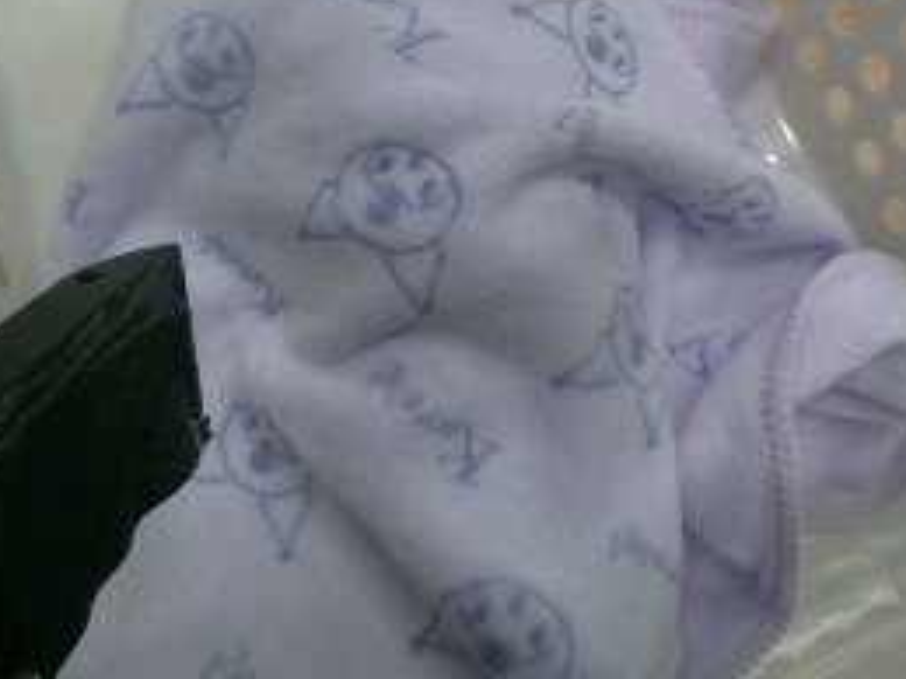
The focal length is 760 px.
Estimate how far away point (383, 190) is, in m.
0.119
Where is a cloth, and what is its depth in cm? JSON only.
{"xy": [571, 369], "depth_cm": 12.4}
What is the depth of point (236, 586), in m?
0.119
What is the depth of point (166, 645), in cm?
11.3
